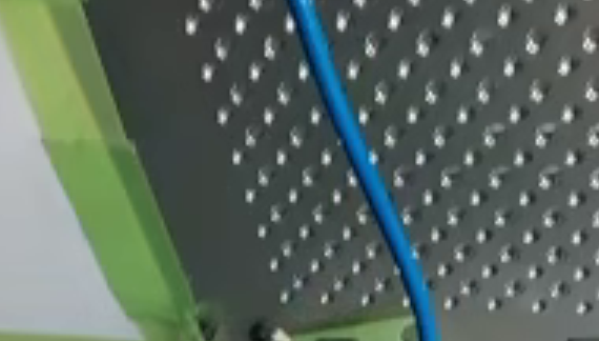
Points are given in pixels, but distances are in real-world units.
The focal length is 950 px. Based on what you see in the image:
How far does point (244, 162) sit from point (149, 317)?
12.7 centimetres

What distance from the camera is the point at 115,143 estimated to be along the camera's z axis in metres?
0.43

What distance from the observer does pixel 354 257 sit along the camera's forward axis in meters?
0.42

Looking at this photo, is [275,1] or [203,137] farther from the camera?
[203,137]

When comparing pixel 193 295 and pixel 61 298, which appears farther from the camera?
pixel 61 298

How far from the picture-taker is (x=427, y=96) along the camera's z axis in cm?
36.3

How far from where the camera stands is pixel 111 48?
0.40 metres

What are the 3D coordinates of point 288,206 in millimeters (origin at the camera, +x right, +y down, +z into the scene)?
(-5, 16, 417)

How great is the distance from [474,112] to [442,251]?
7.3cm

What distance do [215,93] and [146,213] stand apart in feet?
0.27

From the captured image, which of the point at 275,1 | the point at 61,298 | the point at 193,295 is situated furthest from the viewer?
the point at 61,298

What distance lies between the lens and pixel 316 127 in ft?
1.27

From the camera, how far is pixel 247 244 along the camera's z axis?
43.9 centimetres

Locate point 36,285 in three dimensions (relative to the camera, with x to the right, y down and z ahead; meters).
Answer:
(-0.133, 0.060, 0.509)

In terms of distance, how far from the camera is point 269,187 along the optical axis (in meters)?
0.41

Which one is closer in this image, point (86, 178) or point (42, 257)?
point (86, 178)

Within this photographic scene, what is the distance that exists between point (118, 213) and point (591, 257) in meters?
0.21

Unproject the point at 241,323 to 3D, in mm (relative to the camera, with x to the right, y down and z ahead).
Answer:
(-29, 76, 474)

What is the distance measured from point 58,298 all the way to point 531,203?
0.855 feet

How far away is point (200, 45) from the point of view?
38.2 cm

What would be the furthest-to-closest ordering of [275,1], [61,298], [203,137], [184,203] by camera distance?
[61,298]
[184,203]
[203,137]
[275,1]

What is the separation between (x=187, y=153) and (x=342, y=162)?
0.07 metres

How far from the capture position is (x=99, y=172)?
1.445 ft
